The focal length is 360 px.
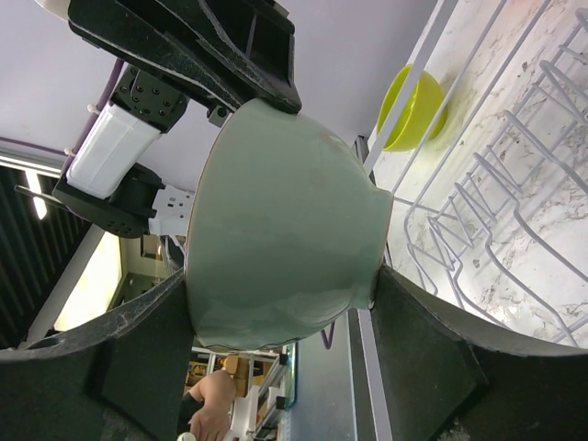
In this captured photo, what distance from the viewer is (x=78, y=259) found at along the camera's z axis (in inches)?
175.04

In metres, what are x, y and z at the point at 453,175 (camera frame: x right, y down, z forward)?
(0.184, -0.053, 0.408)

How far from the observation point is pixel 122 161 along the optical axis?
0.398 meters

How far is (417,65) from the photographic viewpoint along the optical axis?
29.6cm

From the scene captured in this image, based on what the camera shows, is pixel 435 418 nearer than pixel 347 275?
Yes

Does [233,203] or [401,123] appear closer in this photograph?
[233,203]

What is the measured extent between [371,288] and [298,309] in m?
0.031

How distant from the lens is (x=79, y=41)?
67.1cm

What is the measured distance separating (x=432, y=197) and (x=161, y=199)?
14.32 inches

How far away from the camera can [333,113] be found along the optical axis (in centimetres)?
76.3

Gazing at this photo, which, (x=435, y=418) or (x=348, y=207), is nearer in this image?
(x=435, y=418)

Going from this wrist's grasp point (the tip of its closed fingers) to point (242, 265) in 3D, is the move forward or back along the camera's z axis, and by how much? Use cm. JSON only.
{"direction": "back", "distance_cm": 2.5}

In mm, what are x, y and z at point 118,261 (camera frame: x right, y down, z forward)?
(-2259, 519, 4634)

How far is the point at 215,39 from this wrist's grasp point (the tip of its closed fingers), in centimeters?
10.3

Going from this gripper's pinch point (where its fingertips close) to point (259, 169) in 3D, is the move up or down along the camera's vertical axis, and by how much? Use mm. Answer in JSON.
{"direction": "up", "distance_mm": 39}

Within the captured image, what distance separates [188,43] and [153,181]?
0.386 meters

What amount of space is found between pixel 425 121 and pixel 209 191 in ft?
1.248

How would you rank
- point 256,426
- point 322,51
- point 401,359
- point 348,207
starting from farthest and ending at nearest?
1. point 256,426
2. point 322,51
3. point 348,207
4. point 401,359

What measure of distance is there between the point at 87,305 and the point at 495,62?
4955 millimetres

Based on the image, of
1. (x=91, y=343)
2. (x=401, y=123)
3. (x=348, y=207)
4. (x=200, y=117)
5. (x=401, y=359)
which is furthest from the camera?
(x=200, y=117)

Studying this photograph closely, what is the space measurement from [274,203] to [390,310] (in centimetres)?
5.4

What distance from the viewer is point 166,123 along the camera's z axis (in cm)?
33.5

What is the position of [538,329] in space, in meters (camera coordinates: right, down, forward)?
(0.180, 0.079, 0.259)

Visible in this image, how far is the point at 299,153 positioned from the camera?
0.133m

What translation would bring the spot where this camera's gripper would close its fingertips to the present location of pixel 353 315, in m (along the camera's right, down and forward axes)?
(0.101, 0.133, 0.438)

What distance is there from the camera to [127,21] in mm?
167

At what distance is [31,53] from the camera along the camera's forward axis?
0.691 metres
